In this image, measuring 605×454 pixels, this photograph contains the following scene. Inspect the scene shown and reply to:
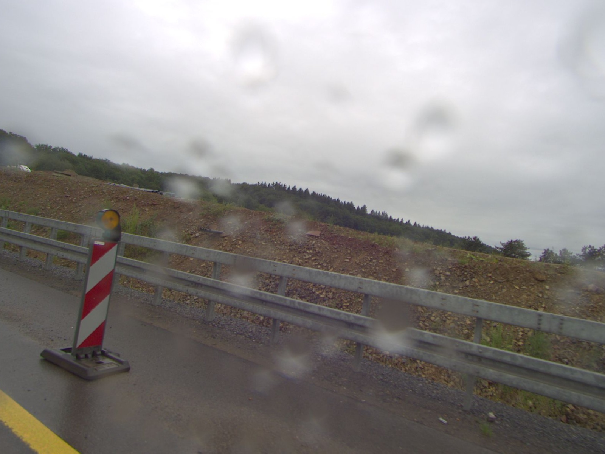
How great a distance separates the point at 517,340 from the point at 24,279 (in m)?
10.3

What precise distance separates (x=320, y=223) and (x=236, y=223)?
3.66 m

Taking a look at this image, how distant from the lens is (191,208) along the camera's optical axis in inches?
729

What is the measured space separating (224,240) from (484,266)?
9.50 metres

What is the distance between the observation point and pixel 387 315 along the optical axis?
9.85 metres

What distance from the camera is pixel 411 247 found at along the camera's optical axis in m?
12.5

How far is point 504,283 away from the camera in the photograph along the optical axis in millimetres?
9886

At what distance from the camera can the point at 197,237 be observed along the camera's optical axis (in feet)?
51.5

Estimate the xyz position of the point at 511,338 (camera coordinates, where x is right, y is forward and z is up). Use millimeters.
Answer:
(4341, 7518, -2212)

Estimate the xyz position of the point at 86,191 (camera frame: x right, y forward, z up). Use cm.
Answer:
(-1353, 2401, 212)

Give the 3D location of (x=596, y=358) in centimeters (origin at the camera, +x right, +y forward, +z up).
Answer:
(562, 685, -242)

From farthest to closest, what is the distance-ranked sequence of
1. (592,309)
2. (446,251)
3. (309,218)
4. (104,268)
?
1. (309,218)
2. (446,251)
3. (592,309)
4. (104,268)

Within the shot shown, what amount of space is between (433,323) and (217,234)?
9.31m

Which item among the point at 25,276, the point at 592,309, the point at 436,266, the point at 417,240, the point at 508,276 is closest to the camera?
the point at 25,276

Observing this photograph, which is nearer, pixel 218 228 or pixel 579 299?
pixel 579 299

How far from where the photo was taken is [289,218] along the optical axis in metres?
16.0

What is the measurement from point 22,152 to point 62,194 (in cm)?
1289

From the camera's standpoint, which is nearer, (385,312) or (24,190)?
(385,312)

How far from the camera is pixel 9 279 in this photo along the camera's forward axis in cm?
716

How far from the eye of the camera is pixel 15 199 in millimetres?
25463

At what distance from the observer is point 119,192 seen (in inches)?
901

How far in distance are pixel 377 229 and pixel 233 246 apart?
5536 millimetres

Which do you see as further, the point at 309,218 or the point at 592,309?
the point at 309,218
